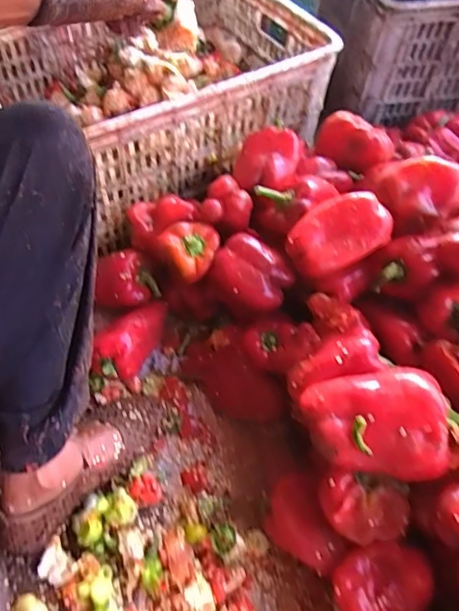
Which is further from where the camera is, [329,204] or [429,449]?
[329,204]

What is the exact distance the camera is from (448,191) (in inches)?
24.60

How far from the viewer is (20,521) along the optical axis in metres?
0.568

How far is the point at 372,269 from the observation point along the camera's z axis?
64.4 centimetres

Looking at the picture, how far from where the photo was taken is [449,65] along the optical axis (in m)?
0.913

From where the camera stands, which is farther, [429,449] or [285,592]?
[285,592]

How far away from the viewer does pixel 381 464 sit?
53.4 centimetres

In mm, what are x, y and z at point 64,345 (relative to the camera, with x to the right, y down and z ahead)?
(-164, 38, 500)

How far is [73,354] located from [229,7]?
2.420 feet

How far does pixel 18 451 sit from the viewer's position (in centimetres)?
53.6

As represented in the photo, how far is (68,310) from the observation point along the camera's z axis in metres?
0.488

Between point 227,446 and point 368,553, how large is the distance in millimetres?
203

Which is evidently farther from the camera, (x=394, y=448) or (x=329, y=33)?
(x=329, y=33)

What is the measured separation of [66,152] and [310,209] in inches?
13.51

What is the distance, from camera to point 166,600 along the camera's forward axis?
0.597 meters

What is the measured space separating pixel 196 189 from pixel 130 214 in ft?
0.442

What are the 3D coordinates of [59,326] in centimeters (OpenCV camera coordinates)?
(-16.4, 1.9, 48.4)

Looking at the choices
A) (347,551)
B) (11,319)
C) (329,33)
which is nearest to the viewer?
(11,319)

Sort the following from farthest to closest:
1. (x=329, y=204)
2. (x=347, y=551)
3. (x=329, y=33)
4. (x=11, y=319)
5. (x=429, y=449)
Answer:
(x=329, y=33), (x=329, y=204), (x=347, y=551), (x=429, y=449), (x=11, y=319)

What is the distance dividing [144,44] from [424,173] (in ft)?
1.699

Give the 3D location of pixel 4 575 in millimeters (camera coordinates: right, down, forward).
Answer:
(-255, 299, 594)

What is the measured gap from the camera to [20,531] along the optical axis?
575 millimetres

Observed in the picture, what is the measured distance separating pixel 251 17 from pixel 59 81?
1.216ft
